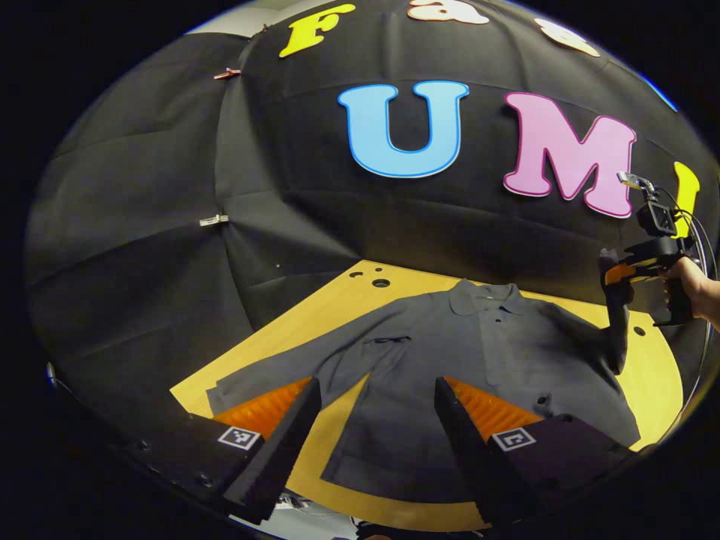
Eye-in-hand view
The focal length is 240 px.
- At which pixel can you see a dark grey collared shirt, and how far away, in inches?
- [470, 375], 13 in
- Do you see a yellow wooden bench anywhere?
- Yes.
